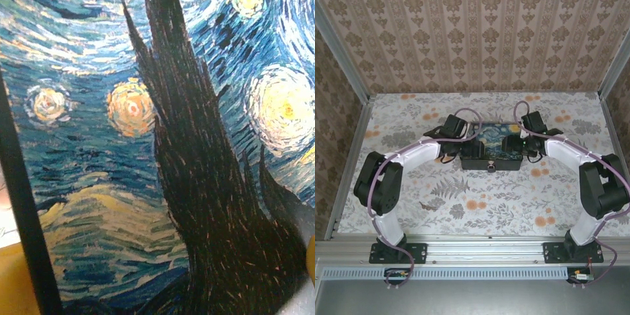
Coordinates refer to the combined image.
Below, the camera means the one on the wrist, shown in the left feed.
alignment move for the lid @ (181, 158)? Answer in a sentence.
To aim the arm at the lid @ (181, 158), jog it 0.0 in to the left and 1.3 in up.
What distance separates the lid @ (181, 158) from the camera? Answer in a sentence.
Seen from the camera, the lid @ (181, 158) lies at a depth of 3.3 in.
